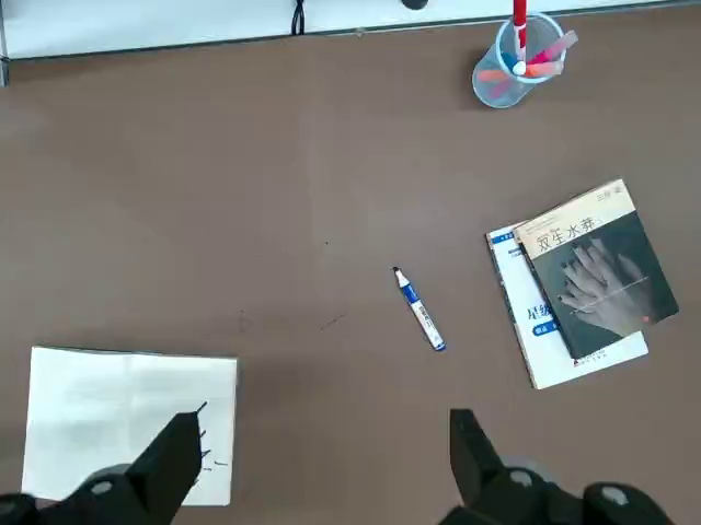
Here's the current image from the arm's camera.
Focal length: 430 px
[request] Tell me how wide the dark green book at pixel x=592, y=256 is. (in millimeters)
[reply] Best guess: 165 mm.
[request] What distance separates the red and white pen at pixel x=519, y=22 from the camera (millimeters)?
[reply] Close to 518 mm.
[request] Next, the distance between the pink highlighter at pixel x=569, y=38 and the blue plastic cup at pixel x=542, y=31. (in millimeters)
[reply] About 38 mm, straight-line.
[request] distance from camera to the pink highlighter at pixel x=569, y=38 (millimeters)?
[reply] Maybe 518 mm.
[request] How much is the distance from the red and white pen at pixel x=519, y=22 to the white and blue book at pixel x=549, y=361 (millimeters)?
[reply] Roughly 457 mm in a straight line.
